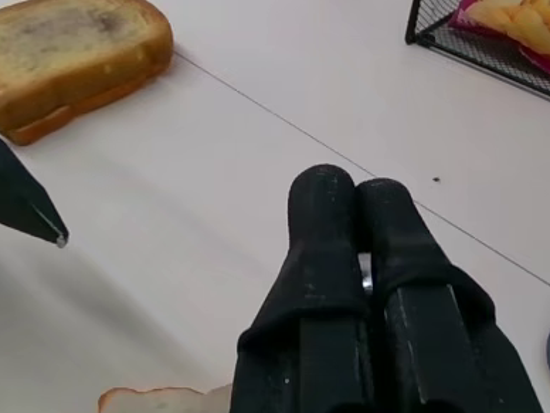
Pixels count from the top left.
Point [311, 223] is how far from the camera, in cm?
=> About 8.3 cm.
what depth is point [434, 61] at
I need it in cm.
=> Close to 41.7 cm.
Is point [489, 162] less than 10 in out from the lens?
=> no
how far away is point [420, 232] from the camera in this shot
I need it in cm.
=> Roughly 8.2 cm from the viewpoint.
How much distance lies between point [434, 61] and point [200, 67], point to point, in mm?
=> Around 177 mm, point to point.
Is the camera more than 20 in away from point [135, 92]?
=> no
